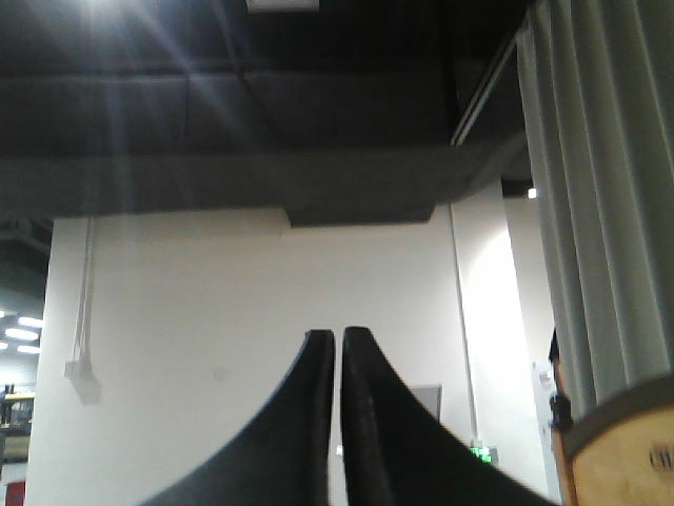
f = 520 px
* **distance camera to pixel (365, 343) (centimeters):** 10
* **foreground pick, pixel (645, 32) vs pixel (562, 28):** pixel (645, 32)
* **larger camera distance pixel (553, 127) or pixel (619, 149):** pixel (553, 127)
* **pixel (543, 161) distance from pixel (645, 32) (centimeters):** 54
